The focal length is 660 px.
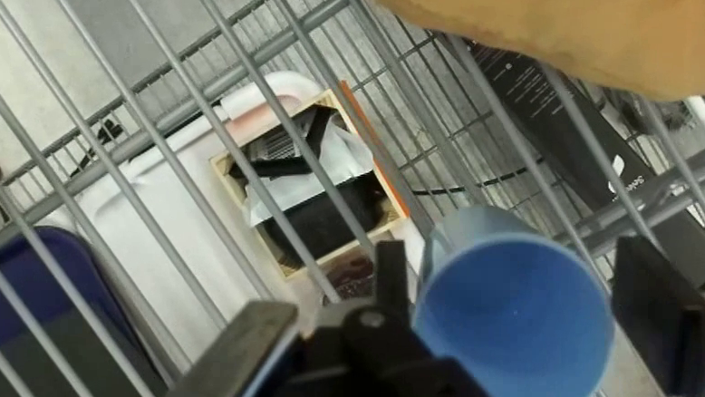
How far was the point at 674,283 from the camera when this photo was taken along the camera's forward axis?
0.14 m

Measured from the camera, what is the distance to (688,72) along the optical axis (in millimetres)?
165

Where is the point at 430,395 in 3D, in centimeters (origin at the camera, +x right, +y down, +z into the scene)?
(1.1, 2.8, 9.2)

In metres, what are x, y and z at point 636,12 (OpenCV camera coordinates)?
(0.068, -0.044, 0.155)

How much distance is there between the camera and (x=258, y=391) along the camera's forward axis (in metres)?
0.10

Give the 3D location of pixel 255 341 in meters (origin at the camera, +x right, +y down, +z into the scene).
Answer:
(-0.016, 0.024, 0.113)

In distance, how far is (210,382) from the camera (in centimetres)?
10.3

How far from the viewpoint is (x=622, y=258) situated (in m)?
0.16

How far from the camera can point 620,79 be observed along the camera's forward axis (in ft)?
0.55

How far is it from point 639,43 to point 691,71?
18 millimetres

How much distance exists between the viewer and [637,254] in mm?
153

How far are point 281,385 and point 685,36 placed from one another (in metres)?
0.13

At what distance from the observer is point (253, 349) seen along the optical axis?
11.1 centimetres

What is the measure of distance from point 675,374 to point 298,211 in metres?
0.47

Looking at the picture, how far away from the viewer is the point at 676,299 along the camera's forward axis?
13.1 cm
